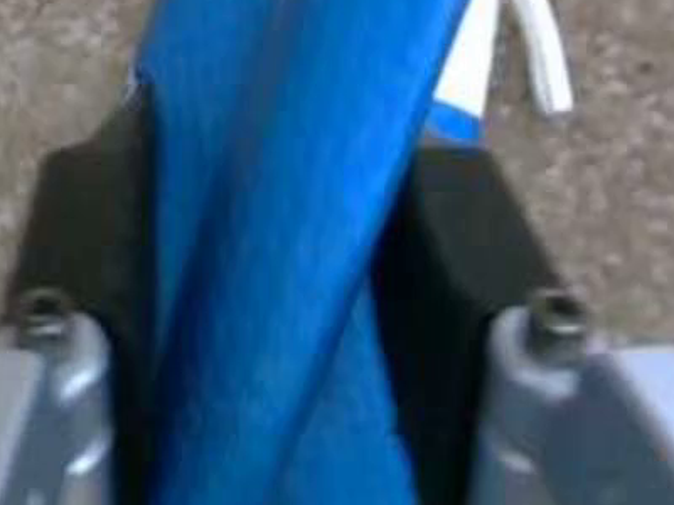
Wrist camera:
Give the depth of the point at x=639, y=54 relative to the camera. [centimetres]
Approx. 14.5 centimetres.
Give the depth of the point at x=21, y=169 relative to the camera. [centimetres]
Approx. 14.0 centimetres.
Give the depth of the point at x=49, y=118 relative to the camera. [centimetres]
Approx. 14.2 centimetres.
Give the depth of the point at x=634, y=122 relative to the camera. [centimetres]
Approx. 14.2 centimetres.
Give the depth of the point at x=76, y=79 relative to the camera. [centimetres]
Approx. 14.3 centimetres.
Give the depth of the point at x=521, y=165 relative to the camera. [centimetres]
Approx. 14.2 centimetres.
